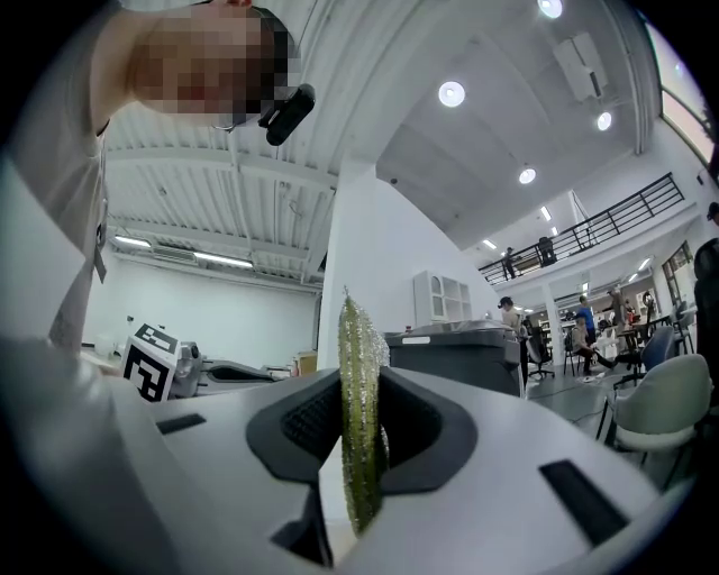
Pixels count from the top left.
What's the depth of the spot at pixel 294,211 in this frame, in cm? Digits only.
205
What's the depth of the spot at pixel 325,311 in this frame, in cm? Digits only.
80
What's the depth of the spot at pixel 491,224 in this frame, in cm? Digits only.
424
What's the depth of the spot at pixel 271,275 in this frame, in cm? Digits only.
383
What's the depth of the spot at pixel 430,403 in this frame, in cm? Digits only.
6
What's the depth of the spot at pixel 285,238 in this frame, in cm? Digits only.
268
